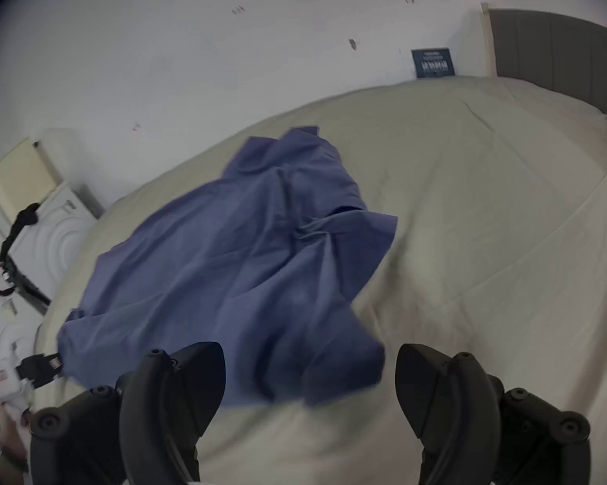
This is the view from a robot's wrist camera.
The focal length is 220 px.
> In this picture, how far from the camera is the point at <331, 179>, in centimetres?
24.2 centimetres.
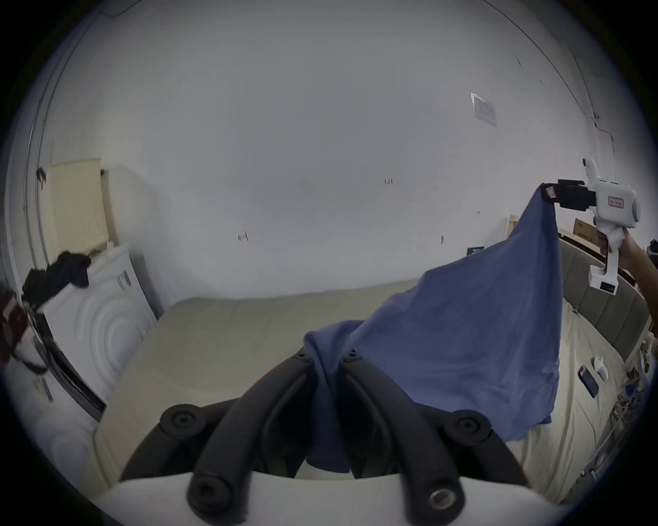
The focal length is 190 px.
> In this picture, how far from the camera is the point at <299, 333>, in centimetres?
61.4 centimetres.
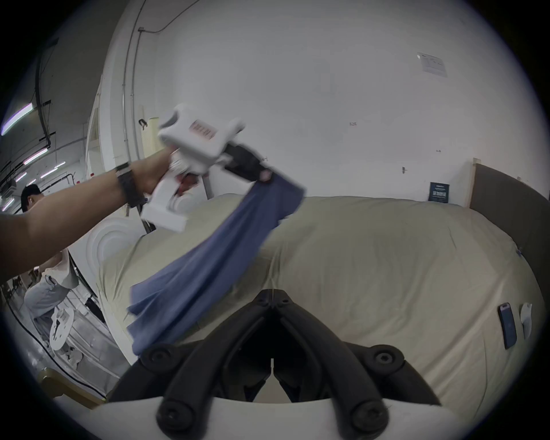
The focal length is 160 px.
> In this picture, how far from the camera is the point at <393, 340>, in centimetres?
19.8 centimetres.
